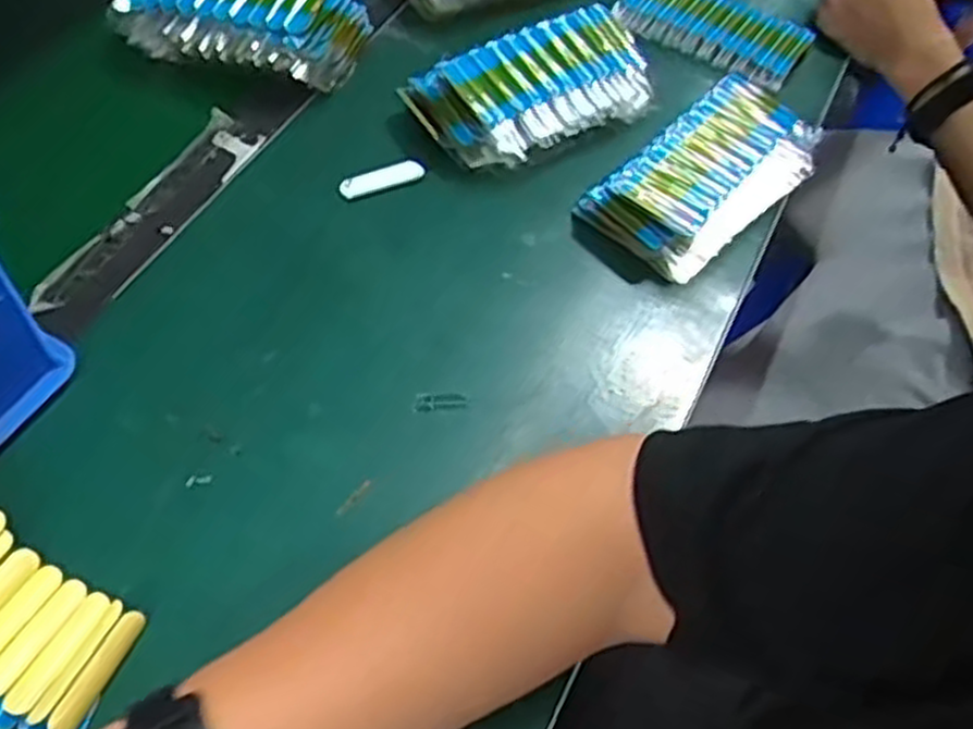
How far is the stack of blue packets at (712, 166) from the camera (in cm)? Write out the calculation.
Edge pixels: (624, 248), (786, 106)
Real span ≈ 15.6 cm
Apparent span = √((786 - 624)² + (248 - 106)²) = 215 px
Focal length ≈ 870 px
Distance = focal length × real span / apparent span = 870 × 15.6 / 215 = 63.1 cm
